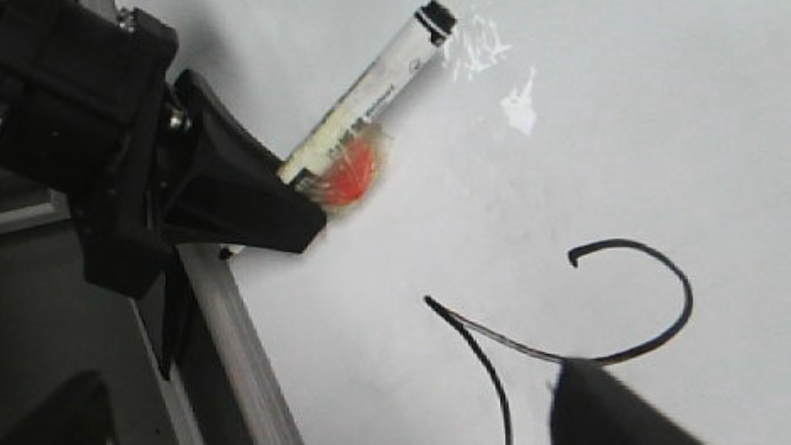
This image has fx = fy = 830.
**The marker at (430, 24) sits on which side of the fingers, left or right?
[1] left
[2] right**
2

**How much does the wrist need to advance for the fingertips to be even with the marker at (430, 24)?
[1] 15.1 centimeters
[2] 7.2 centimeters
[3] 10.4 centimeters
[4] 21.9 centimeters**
4

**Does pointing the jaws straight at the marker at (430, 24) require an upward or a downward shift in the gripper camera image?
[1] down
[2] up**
2

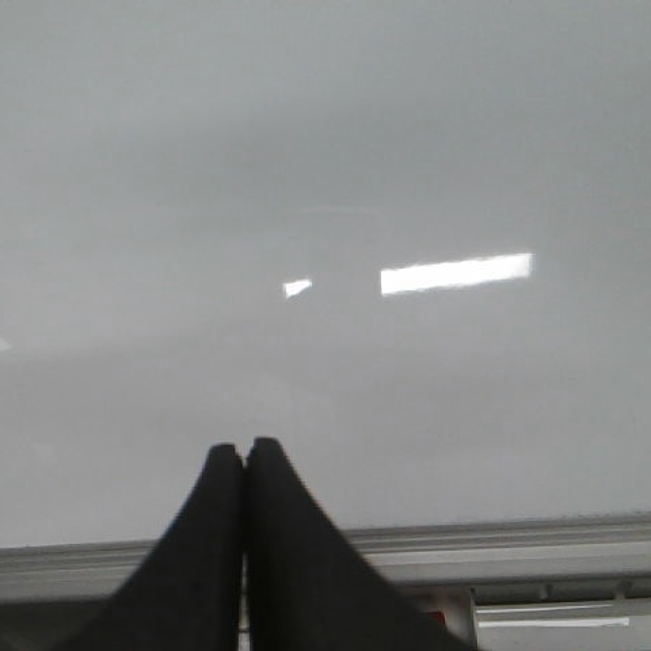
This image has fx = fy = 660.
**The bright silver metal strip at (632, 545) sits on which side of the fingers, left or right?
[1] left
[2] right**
2

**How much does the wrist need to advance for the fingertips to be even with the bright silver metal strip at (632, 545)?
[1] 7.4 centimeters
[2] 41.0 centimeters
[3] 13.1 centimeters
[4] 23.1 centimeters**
1

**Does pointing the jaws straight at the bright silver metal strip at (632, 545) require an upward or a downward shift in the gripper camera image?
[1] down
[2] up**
1

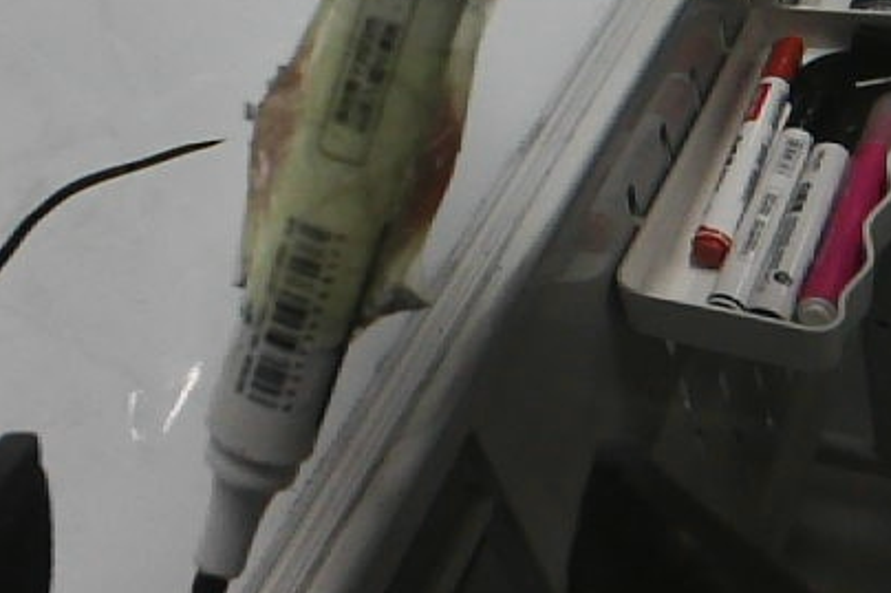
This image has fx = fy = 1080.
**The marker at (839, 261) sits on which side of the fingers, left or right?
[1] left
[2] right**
2

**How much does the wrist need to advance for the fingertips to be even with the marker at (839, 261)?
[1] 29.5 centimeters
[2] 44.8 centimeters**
1

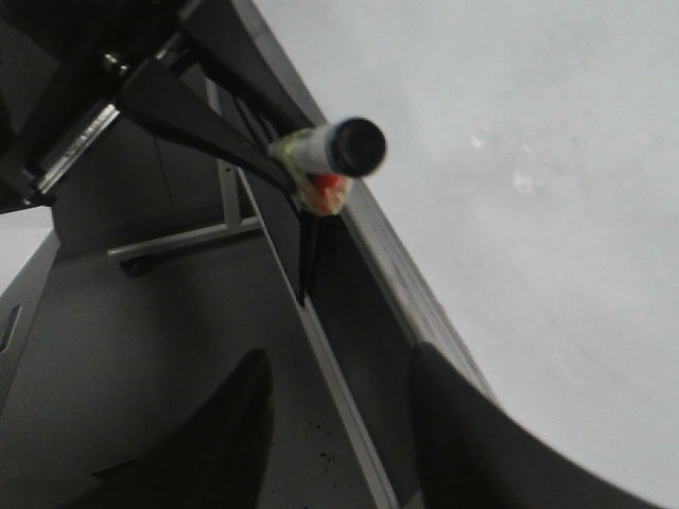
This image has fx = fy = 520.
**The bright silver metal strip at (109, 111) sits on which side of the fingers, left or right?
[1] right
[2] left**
2

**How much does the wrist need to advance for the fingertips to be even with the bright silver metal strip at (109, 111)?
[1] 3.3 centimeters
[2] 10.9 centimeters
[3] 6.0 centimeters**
2

